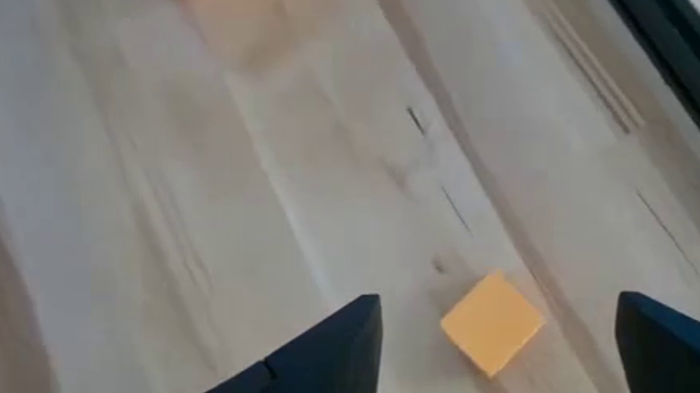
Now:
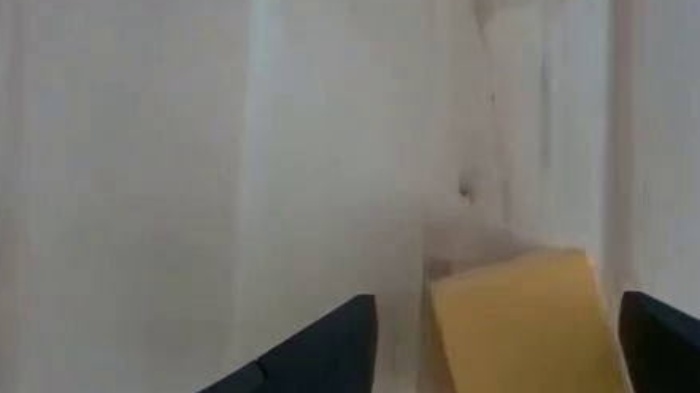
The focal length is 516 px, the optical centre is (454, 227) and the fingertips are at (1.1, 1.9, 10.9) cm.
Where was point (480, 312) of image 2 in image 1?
[470, 323]
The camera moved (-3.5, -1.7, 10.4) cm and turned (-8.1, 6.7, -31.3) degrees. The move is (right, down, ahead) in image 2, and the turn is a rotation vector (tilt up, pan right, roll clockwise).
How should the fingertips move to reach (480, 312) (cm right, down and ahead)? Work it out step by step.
Same point in image 1: (470, 323)
Lens distortion: small
With the camera's turn undone = (470, 323) rotated by (8.1, -6.7, 31.3) degrees = (380, 231)
Disparity in x = 380 - 480 = -100 px
Pixels from centre = 380 - 454 = -74 px
Depth = (focal length * move right - pixels from centre * move ahead) / disparity = (516 * (-3.5) - (-74) * 10.4) / (-100) = (-1806 - (-769.6)) / (-100) = -1036.4 / (-100) = 10.4 cm
Right of the camera = (x - centre x) * depth / focal length = (480 - 454) * 10.4 / 516 = 0.5 cm
Down from the camera = (y - centre y) * depth / focal length = (312 - 227) * 10.4 / 516 = 1.7 cm
Offset = (right, down, depth) - fingertips = (0.5, 1.7, 10.4) - (1.1, 1.9, 10.9) = (-0.6, -0.2, -0.5) cm
Between the fingers? yes
